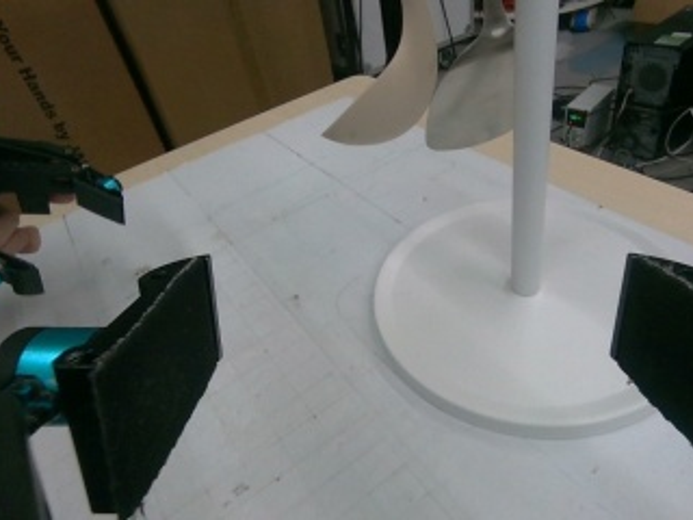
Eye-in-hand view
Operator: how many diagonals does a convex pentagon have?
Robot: A convex pentagon has five diagonals.
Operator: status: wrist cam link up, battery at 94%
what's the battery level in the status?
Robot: 94%
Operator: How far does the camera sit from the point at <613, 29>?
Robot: 8.0 ft
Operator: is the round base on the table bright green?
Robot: no, it's white
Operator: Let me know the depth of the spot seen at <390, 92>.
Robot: 0.8 ft
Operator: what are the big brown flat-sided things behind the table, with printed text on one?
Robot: cardboard boxes
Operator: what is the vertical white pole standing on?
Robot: The pole is standing on a round white base.
